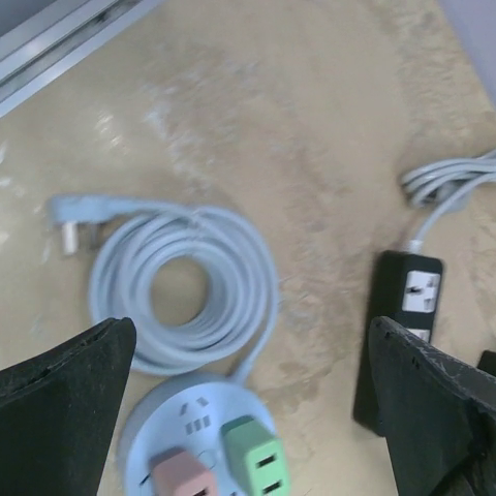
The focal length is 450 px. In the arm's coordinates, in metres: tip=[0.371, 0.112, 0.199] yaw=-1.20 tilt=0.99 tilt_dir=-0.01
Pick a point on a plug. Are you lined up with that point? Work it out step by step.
Plug: pixel (252, 446)
Spot straight below the gripper: (145, 304)
Offset right in the image ≈ 0.057 m
Offset up in the image ≈ -0.087 m
Image right, in the arm's axes = (cos(yaw), sin(yaw)) = (cos(-1.20), sin(-1.20)) = (0.362, -0.932)
Image up, in the arm's axes = (-sin(yaw), cos(yaw)) = (0.932, 0.362)
Move = offset right × image right + offset up × image up = 0.057 × (0.362, -0.932) + (-0.087) × (0.932, 0.362) = (-0.060, -0.085) m
Target = tip + move = (0.371, 0.112) + (-0.060, -0.085) = (0.311, 0.027) m
Length of the move = √((-0.060)² + (-0.085)²) = 0.104 m
Lined up (within 0.02 m)? 0.104 ≥ 0.02, so no
